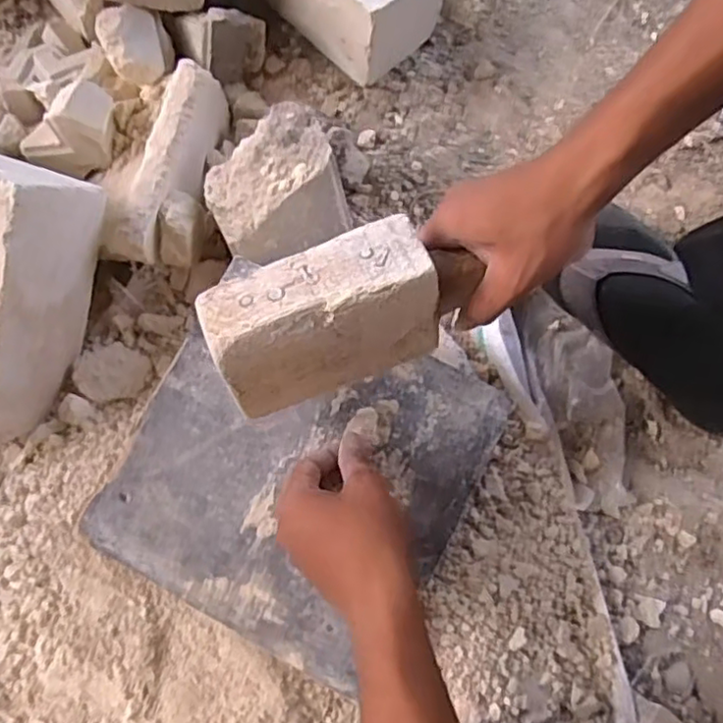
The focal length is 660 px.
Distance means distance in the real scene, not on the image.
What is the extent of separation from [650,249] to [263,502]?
0.39m

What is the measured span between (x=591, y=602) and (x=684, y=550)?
96mm

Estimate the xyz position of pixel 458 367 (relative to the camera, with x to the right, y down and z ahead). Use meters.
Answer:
(0.077, 0.005, 0.529)

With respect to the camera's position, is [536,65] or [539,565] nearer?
[539,565]

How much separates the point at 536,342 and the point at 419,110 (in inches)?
10.11

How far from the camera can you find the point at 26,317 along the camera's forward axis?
19.23 inches

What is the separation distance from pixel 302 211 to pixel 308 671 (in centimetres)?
34.6

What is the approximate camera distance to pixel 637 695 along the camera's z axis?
0.52 m

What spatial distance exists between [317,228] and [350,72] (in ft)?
0.64

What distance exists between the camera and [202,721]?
1.474ft

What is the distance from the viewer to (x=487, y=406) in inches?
19.72

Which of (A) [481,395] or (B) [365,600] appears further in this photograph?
(A) [481,395]

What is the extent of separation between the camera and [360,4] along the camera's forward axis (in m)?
0.56

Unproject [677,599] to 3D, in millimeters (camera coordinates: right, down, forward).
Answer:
(264, 199, 553)

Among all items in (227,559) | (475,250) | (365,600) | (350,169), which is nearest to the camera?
(365,600)

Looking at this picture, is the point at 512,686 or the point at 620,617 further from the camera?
the point at 620,617

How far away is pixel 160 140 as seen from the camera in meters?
0.53

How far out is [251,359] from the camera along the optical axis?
0.39 meters

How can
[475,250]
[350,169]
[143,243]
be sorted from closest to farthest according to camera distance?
1. [475,250]
2. [143,243]
3. [350,169]

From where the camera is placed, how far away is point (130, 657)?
465 millimetres

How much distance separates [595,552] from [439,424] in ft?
0.62

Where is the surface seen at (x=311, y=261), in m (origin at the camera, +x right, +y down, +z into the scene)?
(-0.029, -0.058, 0.387)

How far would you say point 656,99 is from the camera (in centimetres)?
33.9
